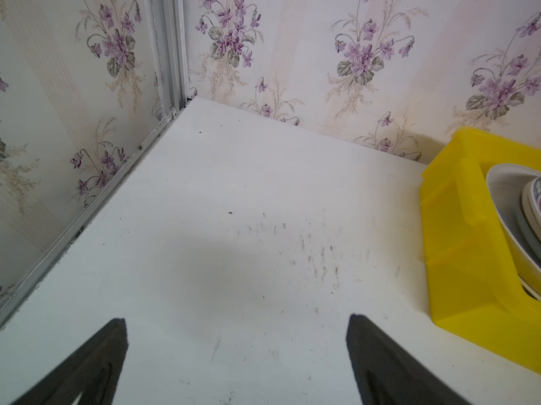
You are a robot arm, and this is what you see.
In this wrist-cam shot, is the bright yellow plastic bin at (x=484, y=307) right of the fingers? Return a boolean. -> true
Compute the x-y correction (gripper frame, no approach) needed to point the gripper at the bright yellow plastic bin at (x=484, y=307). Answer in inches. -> It's 8.2 inches right and 2.9 inches down in the gripper's frame.
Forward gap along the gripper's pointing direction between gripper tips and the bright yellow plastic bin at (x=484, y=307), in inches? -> 2.7 inches more.
